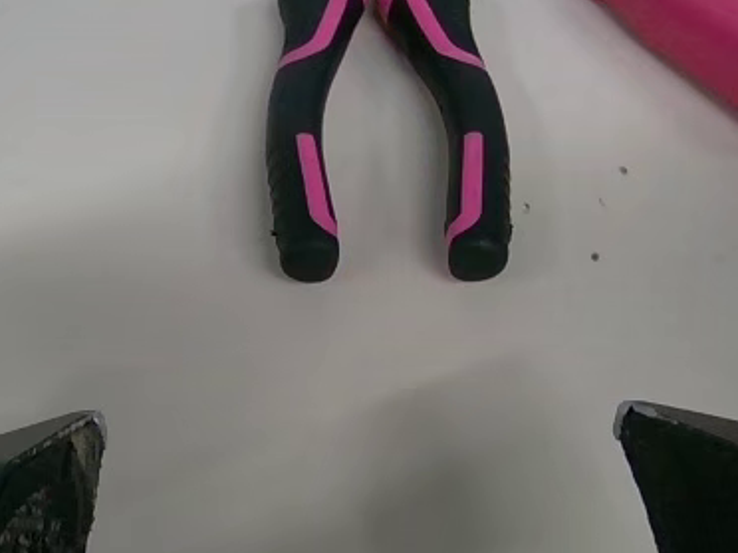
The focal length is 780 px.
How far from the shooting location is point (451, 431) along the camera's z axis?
0.433 feet

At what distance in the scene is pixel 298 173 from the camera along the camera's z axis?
15.2 cm

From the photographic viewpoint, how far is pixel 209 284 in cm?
14.3

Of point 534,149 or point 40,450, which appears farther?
point 534,149

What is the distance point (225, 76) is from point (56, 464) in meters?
0.115

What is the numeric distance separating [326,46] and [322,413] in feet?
0.274

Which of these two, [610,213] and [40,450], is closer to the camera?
[40,450]

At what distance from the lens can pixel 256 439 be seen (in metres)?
0.126

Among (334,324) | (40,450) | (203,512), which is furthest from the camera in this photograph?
(334,324)

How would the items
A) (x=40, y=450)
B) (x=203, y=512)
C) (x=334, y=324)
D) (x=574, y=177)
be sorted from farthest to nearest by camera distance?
1. (x=574, y=177)
2. (x=334, y=324)
3. (x=203, y=512)
4. (x=40, y=450)

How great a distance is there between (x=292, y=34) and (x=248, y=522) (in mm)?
107

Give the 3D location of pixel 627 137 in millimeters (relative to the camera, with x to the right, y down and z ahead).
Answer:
(55, -30, 177)

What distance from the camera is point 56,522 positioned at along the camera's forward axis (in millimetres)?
78

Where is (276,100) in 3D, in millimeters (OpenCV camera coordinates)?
(-19, -36, 163)

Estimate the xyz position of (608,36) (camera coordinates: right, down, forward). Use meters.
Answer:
(0.056, -0.056, 0.195)

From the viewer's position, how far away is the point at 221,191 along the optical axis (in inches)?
6.16

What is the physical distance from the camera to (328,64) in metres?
0.171

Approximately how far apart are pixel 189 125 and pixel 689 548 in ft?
0.405

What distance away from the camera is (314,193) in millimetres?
150

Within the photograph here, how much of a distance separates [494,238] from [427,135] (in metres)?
0.033

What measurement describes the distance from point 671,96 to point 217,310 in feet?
0.378

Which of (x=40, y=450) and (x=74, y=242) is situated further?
(x=74, y=242)

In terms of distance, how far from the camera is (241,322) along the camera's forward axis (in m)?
0.139
